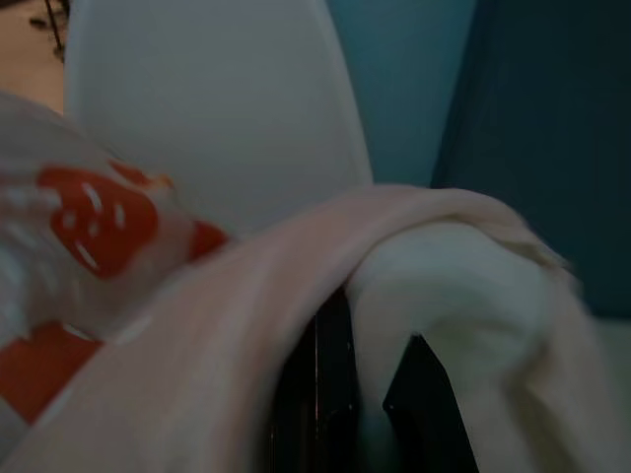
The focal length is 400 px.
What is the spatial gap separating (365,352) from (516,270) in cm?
5.2

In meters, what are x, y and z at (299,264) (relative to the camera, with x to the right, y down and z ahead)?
(-0.004, 0.007, 0.087)

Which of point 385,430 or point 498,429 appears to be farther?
point 498,429

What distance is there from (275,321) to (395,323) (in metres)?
0.025

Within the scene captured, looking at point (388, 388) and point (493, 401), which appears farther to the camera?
point (493, 401)

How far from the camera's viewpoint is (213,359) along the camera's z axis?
7.5 cm

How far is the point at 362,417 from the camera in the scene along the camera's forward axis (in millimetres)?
68

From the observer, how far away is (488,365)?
0.099 meters

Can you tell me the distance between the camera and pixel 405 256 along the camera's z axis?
89 millimetres

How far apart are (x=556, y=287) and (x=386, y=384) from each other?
66 millimetres

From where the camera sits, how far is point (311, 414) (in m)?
0.065

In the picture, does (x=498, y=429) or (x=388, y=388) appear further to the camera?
(x=498, y=429)

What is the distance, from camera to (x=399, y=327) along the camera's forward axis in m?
0.082

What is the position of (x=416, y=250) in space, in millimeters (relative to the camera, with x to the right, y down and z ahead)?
(23, 4, 91)

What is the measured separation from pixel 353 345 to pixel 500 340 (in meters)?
0.046

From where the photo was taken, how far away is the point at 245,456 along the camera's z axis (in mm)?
68

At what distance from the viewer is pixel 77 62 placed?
389 mm

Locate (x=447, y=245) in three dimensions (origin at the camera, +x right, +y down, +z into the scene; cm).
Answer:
(3.1, 0.3, 9.6)

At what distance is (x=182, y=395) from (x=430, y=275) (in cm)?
5.7

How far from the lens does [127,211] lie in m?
0.238
